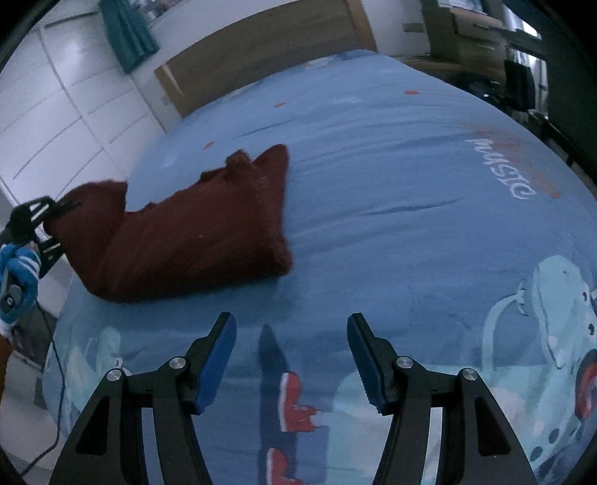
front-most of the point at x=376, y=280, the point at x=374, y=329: point at x=374, y=329
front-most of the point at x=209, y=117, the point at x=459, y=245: point at x=459, y=245
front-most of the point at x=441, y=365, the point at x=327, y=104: point at x=441, y=365
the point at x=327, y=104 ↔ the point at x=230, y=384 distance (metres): 0.570
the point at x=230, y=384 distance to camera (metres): 0.158
